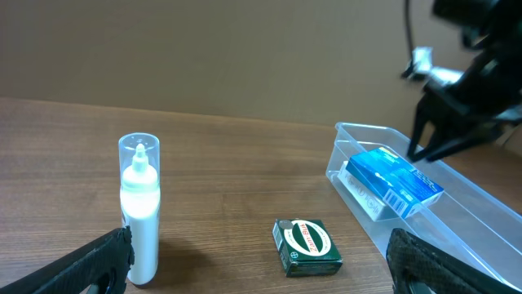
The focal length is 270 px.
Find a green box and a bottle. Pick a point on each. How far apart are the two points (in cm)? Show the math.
Green box: at (308, 253), depth ≈ 28.6 cm
Bottle: at (139, 144), depth ≈ 19.5 cm
Difference in the image plane ≈ 18.4 cm
Depth difference = 28.6 - 19.5 = 9.1 cm
Straight-line distance = √(difference in the image plane² + depth difference²) = √(18.4² + 9.1²) = 20.5 cm
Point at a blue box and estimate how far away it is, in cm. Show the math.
Location: (397, 183)
Edge pixels: (357, 154), (425, 205)
Apparent size = √((425 - 357)² + (205 - 154)²) = 85 px
Actual size ≈ 11.1 cm
Depth = focal length · actual size / apparent size = 270 · 11.1 / 85 = 35.3 cm
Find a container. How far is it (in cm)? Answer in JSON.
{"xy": [468, 224], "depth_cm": 35.6}
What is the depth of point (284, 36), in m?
0.56
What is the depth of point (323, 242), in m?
0.30
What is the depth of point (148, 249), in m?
0.23
